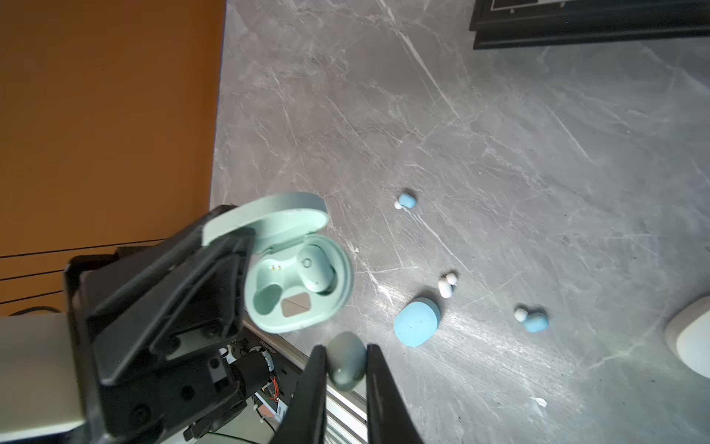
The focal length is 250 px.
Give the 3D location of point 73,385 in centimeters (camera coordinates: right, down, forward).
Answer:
(-12.6, 7.4, 11.4)

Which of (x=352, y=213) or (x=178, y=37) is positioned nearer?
(x=352, y=213)

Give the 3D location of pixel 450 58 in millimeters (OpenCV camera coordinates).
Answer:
(120, -168, 286)

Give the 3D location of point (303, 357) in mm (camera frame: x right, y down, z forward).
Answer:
(-77, 234, 435)

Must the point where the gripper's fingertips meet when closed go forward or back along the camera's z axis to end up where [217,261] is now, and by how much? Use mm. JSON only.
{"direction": "forward", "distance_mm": 18}

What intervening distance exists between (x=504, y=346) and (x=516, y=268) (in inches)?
3.19

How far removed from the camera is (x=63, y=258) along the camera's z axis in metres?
0.444

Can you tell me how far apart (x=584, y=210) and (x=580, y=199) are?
0.034ft

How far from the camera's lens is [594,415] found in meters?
0.231

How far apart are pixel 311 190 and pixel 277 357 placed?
294 mm

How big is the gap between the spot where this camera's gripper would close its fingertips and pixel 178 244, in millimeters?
86

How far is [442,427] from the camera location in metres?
0.306

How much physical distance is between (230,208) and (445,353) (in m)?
0.301

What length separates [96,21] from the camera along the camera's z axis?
41.4cm

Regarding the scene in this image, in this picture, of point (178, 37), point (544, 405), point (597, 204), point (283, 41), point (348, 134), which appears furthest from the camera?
point (178, 37)

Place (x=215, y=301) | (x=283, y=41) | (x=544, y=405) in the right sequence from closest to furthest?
(x=215, y=301), (x=544, y=405), (x=283, y=41)

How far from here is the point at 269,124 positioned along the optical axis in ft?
1.488

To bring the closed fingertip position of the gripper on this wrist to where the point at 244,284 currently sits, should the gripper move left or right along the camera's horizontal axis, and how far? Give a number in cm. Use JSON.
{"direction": "left", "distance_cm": 5.5}

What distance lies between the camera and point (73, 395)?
11.2cm

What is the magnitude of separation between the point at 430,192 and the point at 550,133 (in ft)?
0.407

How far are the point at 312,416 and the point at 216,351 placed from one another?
4.95 inches

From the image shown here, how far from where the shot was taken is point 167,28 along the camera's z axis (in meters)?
0.492

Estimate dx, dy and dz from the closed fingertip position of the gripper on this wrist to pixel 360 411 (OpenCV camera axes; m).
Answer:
(0.022, 0.226, 0.278)

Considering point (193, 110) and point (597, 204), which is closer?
point (597, 204)

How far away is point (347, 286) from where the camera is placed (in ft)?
0.382

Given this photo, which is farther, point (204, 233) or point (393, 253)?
point (393, 253)

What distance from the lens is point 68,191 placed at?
0.431 meters
